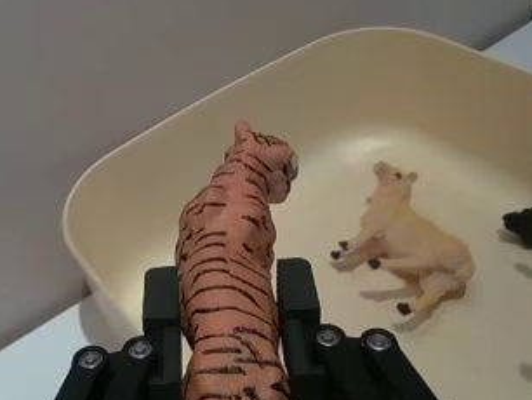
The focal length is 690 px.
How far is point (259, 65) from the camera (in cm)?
39.7
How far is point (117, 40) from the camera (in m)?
0.329
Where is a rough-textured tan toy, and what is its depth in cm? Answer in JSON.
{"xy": [399, 240], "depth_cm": 35.2}
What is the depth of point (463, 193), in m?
0.405
